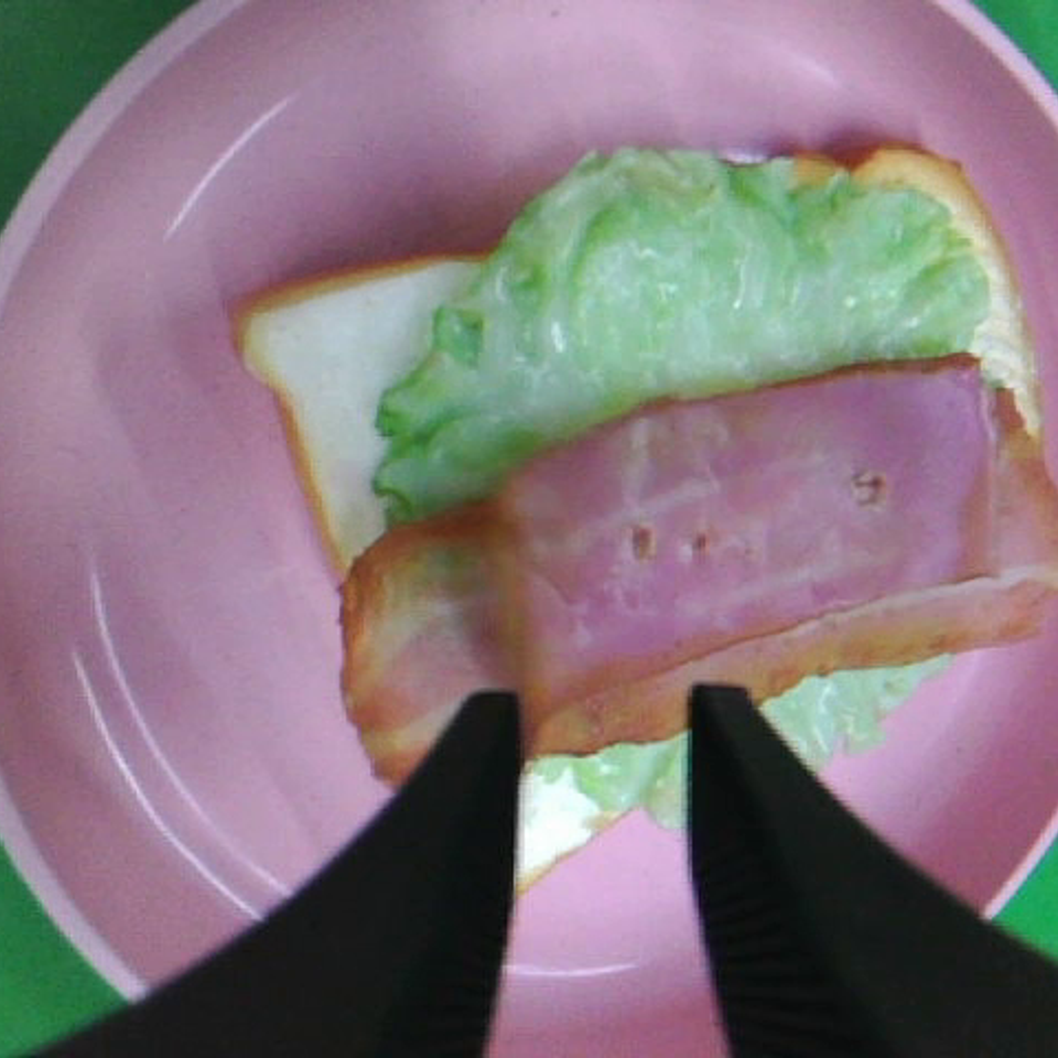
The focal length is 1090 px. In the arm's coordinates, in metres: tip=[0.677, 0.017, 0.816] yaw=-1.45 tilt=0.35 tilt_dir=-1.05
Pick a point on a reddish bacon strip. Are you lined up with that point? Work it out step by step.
Reddish bacon strip: at (856, 516)
Going straight down, the gripper lands at: (489, 612)
Offset right in the picture ≈ 0.065 m
Offset up in the picture ≈ 0.011 m
Picture right, in the arm's axes = (cos(yaw), sin(yaw)) = (cos(-1.45), sin(-1.45)) = (0.121, -0.993)
Picture up, in the arm's axes = (-sin(yaw), cos(yaw)) = (0.993, 0.121)
Move = offset right · picture right + offset up · picture up = 0.065 · (0.121, -0.993) + 0.011 · (0.993, 0.121) = (0.019, -0.063) m
Goal = tip + move = (0.677, 0.017) + (0.019, -0.063) = (0.696, -0.046) m
Distance to move = √(0.019² + (-0.063)²) = 0.066 m
Lined up (within 0.02 m)? 0.066 ≥ 0.02, so no
